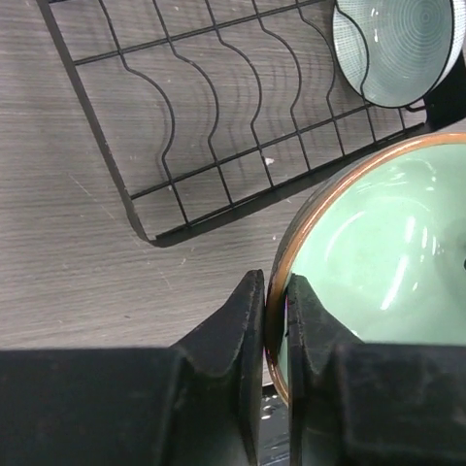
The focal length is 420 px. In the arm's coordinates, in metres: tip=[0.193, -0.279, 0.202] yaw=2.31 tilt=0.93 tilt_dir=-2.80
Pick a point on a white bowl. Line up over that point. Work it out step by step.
White bowl: at (412, 29)
Spot straight below the gripper: (162, 249)
Offset right in the picture ≈ 0.177 m
Offset up in the picture ≈ 0.170 m
Picture right, in the arm's axes = (cos(yaw), sin(yaw)) = (cos(2.31), sin(2.31)) = (-0.674, 0.739)
Picture up, in the arm's axes = (-sin(yaw), cos(yaw)) = (-0.739, -0.674)
Move = offset right * picture right + offset up * picture up = 0.177 * (-0.674, 0.739) + 0.170 * (-0.739, -0.674) = (-0.245, 0.016) m
Goal = tip + move = (0.193, -0.279) + (-0.245, 0.016) = (-0.052, -0.263) m
Length of the move = sqrt((-0.245)^2 + 0.016^2) = 0.246 m
Lined up to begin with (within 0.02 m)? 0.246 >= 0.02, so no
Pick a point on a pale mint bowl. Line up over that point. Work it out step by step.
Pale mint bowl: at (447, 194)
Spot straight below the gripper: (162, 249)
Offset right in the picture ≈ 0.070 m
Offset up in the picture ≈ 0.034 m
Picture right, in the arm's axes = (cos(yaw), sin(yaw)) = (cos(2.31), sin(2.31)) = (-0.674, 0.739)
Picture up, in the arm's axes = (-sin(yaw), cos(yaw)) = (-0.739, -0.674)
Move = offset right * picture right + offset up * picture up = 0.070 * (-0.674, 0.739) + 0.034 * (-0.739, -0.674) = (-0.072, 0.029) m
Goal = tip + move = (0.193, -0.279) + (-0.072, 0.029) = (0.121, -0.250) m
Length of the move = sqrt((-0.072)^2 + 0.029^2) = 0.078 m
Lined up to begin with (within 0.02 m)? 0.078 >= 0.02, so no
